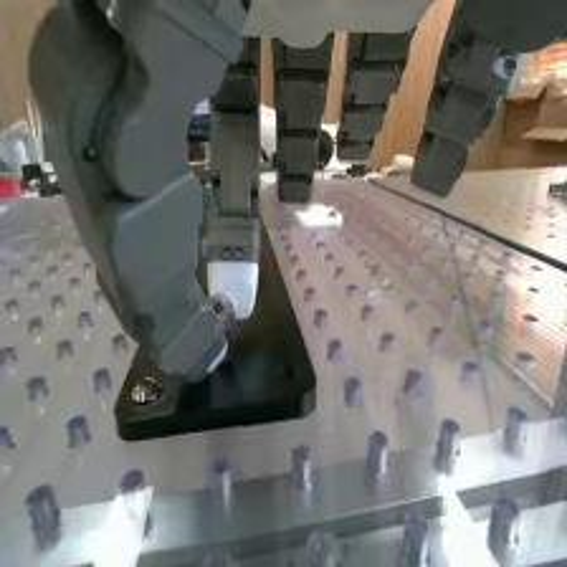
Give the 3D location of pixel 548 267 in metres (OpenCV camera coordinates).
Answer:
(0.173, -0.008, 0.228)

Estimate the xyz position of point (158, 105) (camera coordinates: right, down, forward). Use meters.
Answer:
(-0.023, -0.024, 0.062)

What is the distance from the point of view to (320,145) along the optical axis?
1105 mm

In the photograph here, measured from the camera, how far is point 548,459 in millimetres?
105

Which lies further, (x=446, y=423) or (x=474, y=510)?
(x=446, y=423)

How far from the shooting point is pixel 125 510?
9.5 centimetres

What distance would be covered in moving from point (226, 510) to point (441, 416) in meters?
0.076

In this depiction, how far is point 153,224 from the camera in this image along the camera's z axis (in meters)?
0.072

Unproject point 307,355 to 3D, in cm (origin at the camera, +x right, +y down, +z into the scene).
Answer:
(0.8, 2.2, 13.7)

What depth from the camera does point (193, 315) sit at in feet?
0.307

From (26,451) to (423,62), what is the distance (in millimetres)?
3213

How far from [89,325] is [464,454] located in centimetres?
17.6

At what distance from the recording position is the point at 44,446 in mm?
115

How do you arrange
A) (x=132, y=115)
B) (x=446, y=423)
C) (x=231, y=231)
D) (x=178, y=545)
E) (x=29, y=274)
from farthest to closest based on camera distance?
1. (x=29, y=274)
2. (x=231, y=231)
3. (x=446, y=423)
4. (x=178, y=545)
5. (x=132, y=115)

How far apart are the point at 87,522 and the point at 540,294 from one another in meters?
0.226

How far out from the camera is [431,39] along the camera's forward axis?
2.735 meters

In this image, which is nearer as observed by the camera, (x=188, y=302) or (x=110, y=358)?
(x=188, y=302)

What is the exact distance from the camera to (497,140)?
3.044 metres

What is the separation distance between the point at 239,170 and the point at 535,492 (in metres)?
0.124

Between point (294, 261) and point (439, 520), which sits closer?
point (439, 520)

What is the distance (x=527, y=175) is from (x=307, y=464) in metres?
0.599

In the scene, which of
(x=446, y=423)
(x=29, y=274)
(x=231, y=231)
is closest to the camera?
(x=446, y=423)

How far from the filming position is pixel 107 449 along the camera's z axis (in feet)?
0.369
